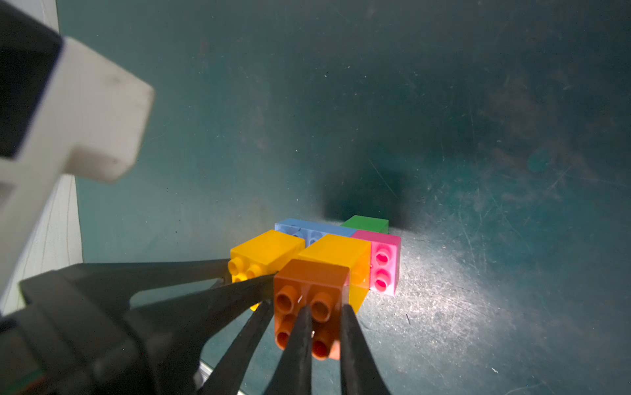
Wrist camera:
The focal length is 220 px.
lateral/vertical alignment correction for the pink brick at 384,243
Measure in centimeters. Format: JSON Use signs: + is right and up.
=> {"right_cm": 3.7, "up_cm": 0.6}
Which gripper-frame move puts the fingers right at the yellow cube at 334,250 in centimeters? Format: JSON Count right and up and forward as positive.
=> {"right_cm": 0.7, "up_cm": 1.0, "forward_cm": 3.1}
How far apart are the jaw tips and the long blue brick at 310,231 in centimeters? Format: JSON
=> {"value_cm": 6.9}
